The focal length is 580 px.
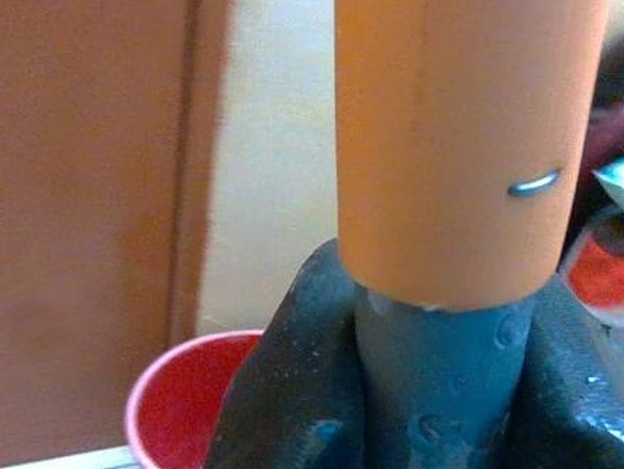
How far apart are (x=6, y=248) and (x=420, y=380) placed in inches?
29.41

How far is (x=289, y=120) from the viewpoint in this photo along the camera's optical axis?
725 mm

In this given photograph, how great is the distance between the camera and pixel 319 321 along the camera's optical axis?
0.069 m

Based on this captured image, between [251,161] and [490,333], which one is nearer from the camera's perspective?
[490,333]

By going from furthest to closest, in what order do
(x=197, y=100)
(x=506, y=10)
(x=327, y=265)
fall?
(x=197, y=100)
(x=327, y=265)
(x=506, y=10)

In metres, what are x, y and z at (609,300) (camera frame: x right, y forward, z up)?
(0.403, 0.745, -0.090)

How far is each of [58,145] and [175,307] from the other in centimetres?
28.7

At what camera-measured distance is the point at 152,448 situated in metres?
0.764

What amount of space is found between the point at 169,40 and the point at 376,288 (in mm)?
627

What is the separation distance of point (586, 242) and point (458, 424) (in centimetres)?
80.7

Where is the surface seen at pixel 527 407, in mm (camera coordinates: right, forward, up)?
(24, 62, -19)

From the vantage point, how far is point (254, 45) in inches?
25.87

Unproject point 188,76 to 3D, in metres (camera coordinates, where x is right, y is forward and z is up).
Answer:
(-0.136, 0.657, 0.176)

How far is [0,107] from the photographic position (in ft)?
2.005

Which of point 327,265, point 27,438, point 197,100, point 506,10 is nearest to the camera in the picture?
point 506,10

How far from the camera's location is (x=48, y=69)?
0.607 metres

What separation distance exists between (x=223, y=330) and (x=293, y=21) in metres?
0.470

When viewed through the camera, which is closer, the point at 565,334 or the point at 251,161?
the point at 565,334

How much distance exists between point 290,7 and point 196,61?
0.120m

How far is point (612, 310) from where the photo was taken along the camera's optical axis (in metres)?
0.739

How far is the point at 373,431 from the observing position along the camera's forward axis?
0.068 m

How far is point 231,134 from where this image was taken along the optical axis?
71.4cm

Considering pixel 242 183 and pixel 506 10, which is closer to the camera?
pixel 506 10
